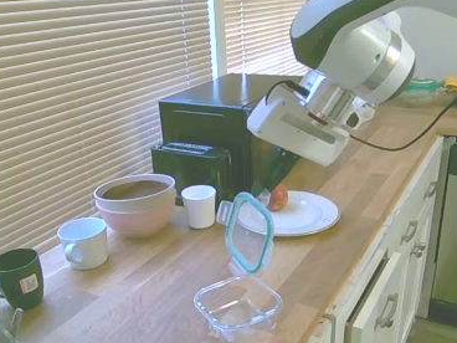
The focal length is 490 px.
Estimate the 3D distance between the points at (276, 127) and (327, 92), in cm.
9.2
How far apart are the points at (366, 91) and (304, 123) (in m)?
0.134
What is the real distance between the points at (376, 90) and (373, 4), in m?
0.142
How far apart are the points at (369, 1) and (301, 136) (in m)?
0.273
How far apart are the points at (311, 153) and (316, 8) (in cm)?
26.3
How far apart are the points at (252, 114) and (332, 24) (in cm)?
19.9
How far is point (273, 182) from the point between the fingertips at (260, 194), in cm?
3.5
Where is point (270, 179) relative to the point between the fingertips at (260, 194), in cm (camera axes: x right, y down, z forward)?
1.5, -2.4, -2.6
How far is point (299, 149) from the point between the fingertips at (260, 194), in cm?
10.5
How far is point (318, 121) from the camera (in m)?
0.775
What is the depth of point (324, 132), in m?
0.818
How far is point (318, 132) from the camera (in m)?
0.812
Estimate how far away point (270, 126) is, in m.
0.750
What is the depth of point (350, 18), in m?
0.574
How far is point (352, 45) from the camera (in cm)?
62.3
